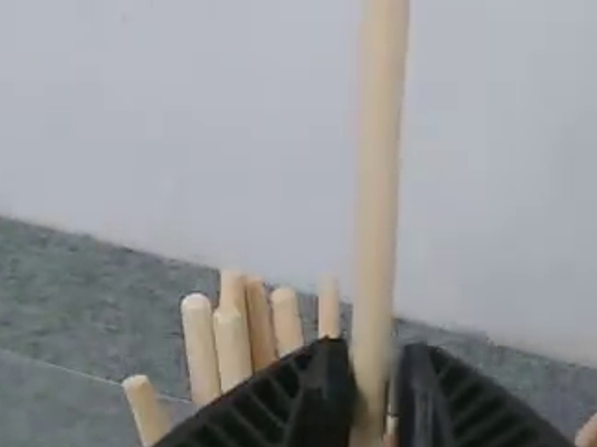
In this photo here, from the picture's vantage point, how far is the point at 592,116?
1.197ft

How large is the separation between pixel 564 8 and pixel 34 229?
29.4 centimetres

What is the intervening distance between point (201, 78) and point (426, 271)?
153mm

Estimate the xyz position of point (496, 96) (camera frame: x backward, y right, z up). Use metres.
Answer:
(-0.373, 0.091, 0.059)

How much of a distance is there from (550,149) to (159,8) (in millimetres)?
194

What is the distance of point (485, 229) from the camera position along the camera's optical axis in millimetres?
416

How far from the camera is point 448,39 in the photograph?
363mm

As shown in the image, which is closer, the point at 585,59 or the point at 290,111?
the point at 585,59

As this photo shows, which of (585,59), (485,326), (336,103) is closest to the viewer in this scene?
(585,59)

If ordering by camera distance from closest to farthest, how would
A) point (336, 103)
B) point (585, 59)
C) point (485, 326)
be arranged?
point (585, 59) → point (336, 103) → point (485, 326)

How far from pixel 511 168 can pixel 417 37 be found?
0.079 metres

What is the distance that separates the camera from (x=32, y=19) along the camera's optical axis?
0.419m

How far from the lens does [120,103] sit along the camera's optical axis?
1.422 ft

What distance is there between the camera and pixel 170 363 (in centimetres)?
39.9

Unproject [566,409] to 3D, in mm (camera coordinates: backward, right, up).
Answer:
(-399, 131, -92)

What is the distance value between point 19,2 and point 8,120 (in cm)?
6.9

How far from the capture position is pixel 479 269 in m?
0.432

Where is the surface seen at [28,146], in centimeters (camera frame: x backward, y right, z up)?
(-46.5, -14.1, 4.1)

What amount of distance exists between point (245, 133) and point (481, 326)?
0.539 ft

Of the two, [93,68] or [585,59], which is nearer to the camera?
[585,59]

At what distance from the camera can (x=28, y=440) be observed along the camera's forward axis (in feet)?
1.185

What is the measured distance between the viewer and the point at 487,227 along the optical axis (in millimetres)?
415
